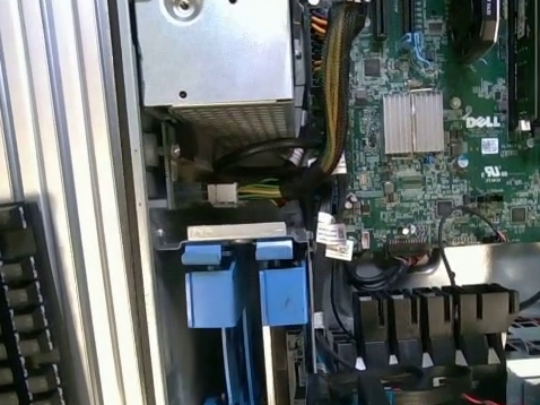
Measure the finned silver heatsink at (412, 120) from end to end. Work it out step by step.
Real size ≈ 4.4 cm
Edge pixels: (412, 92), (414, 153)
Apparent size = √((414 − 412)² + (153 − 92)²) = 61 px
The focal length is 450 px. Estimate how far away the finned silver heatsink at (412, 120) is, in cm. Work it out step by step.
Depth = focal length × real size / apparent size = 450 × 4.4 / 61 = 32.5 cm
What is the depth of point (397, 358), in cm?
27.2
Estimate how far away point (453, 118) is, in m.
0.334
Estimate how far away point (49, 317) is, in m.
0.344
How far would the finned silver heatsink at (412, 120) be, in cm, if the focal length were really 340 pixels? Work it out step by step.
Depth = focal length × real size / apparent size = 340 × 4.4 / 61 = 24.5 cm
